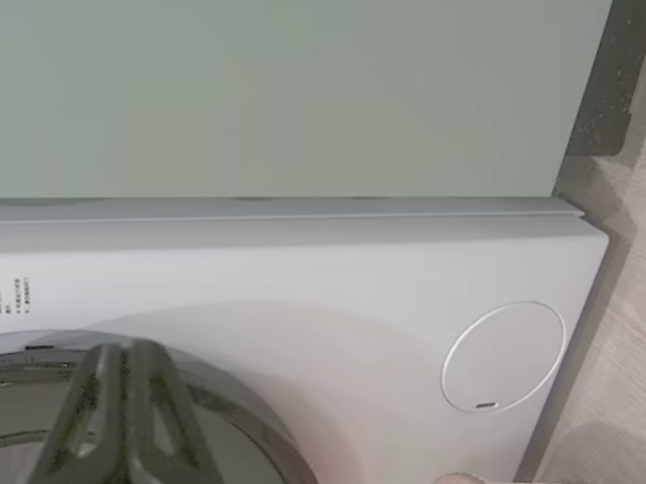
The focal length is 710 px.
Input: Is the surface at (x=423, y=164) farther from the camera than the surface at (x=65, y=242), or is it the other way around?
Output: The surface at (x=423, y=164)
Input: Tell me how far into the scene the surface at (x=251, y=438) sits, measured from the camera. Use inches.
Output: 21.5 inches
Input: Give me the range from the camera to the surface at (x=149, y=327). Use inches.
Output: 20.7 inches
Input: Estimate depth: the surface at (x=338, y=352). Use inches.
Output: 23.7 inches
Input: Say the depth of the surface at (x=362, y=107). Use inches.
Output: 21.2 inches
